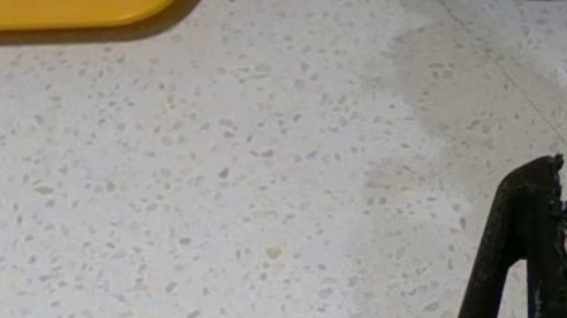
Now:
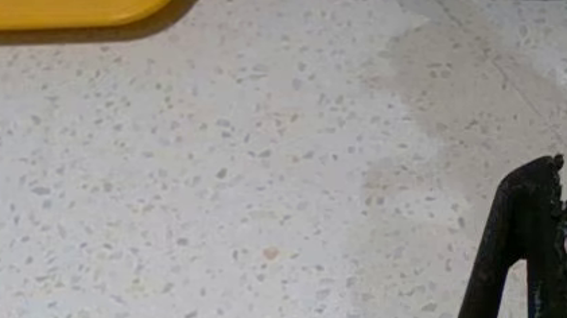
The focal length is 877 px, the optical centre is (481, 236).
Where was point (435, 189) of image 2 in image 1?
[437, 189]
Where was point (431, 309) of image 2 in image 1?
[433, 308]
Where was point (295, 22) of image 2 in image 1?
[298, 22]
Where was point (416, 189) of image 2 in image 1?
[418, 189]
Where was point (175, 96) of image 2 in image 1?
[178, 96]
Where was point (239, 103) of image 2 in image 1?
[241, 103]
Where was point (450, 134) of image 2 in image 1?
[452, 134]
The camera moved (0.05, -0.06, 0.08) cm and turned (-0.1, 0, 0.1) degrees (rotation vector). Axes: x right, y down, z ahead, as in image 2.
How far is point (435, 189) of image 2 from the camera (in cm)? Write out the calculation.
Same point in image 1: (437, 189)
Lens distortion: small
Without the rotation = (437, 189) rotated by (0.1, 0, -0.1) degrees = (437, 188)
Disparity in x = 437 − 435 = 2 px, too small to triangulate
Depth by eye ≈ 32.4 cm
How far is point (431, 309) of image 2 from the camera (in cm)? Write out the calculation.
Same point in image 1: (433, 308)
Lens distortion: small
Without the rotation = (433, 308) rotated by (0.1, 0, -0.1) degrees = (433, 307)
Disparity in x = 433 − 431 = 2 px, too small to triangulate
Depth by eye ≈ 30.0 cm
